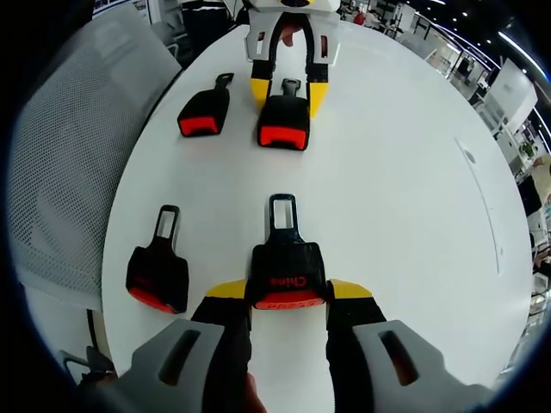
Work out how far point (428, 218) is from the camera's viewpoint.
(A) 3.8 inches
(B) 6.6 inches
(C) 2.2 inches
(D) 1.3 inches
B
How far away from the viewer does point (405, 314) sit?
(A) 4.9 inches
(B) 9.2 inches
A
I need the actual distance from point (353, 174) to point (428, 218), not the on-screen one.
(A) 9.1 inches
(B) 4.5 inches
B
